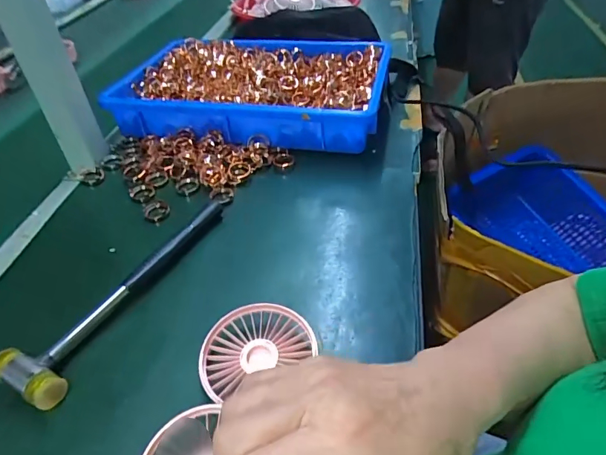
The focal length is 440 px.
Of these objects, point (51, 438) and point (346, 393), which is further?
point (51, 438)

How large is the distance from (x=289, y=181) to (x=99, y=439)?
0.314m

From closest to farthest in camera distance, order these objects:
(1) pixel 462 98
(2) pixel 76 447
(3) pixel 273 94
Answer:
(2) pixel 76 447
(3) pixel 273 94
(1) pixel 462 98

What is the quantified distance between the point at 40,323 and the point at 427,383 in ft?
1.314

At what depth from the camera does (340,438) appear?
166mm

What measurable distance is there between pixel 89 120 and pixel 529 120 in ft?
2.329

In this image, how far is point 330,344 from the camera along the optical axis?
0.355 metres

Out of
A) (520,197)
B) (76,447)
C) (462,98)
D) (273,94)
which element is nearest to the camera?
(76,447)

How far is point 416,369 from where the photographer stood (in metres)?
0.221

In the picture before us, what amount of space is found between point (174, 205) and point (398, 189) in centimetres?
25.3

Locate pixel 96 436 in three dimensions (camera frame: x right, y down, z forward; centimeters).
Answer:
(-14.6, 14.8, 31.3)

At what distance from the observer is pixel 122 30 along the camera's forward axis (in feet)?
4.202

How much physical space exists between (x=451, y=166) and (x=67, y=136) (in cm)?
61.3

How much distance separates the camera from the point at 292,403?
0.601 ft

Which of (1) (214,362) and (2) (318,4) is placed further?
(2) (318,4)

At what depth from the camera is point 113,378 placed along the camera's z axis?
342 mm

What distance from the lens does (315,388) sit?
0.611 ft

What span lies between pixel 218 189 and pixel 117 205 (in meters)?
0.118

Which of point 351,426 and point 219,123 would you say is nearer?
point 351,426

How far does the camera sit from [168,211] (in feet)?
1.595

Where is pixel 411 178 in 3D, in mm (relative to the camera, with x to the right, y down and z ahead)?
(125, -57, 511)

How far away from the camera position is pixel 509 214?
2.918 ft

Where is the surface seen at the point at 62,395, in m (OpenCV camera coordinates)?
(-0.178, 0.124, 0.326)
